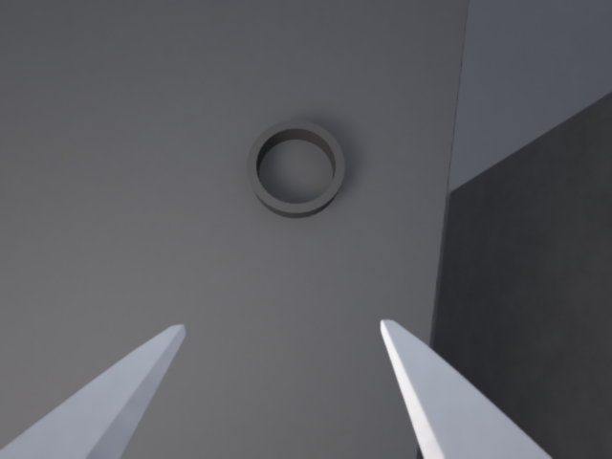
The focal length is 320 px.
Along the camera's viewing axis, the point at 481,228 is 911 millimeters out.
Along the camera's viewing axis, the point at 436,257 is 314 millimeters out.
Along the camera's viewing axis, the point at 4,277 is 300 millimeters out.
